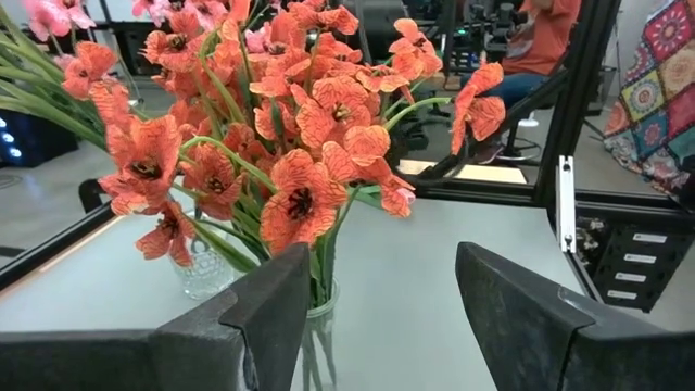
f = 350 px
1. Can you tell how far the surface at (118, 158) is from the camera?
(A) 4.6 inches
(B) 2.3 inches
(A) 4.6 inches
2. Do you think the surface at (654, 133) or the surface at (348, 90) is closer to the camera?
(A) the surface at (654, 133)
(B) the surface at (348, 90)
(B) the surface at (348, 90)
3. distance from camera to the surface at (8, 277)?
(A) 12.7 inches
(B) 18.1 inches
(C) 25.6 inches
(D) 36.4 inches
(B) 18.1 inches
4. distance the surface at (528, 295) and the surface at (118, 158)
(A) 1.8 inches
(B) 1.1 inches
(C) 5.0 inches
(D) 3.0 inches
(C) 5.0 inches
